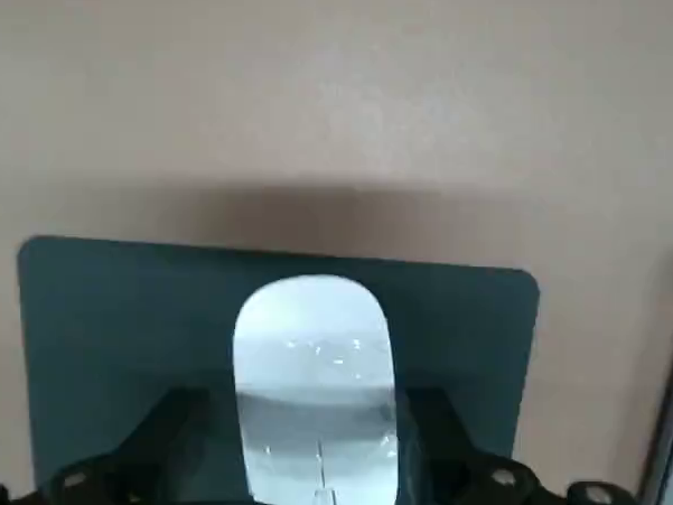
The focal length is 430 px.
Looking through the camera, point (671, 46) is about 157 millimeters away.
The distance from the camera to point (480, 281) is 171 millimeters.
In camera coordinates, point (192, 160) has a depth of 166 millimeters.
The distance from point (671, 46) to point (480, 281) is 108 millimeters.
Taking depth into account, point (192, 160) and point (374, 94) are 73 millimeters apart.
